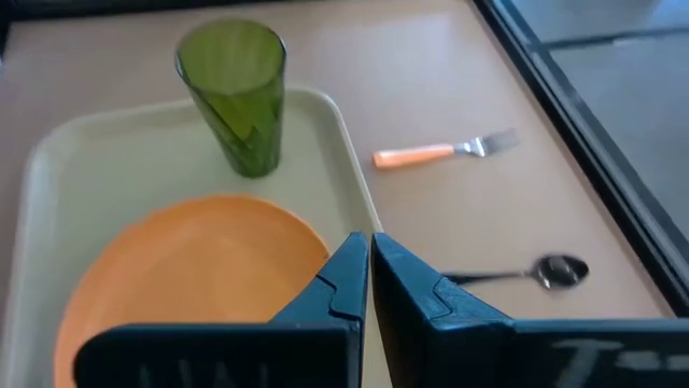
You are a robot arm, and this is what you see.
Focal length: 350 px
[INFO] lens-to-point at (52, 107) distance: 470 mm
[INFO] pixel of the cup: (233, 96)
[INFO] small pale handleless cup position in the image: no small pale handleless cup in view
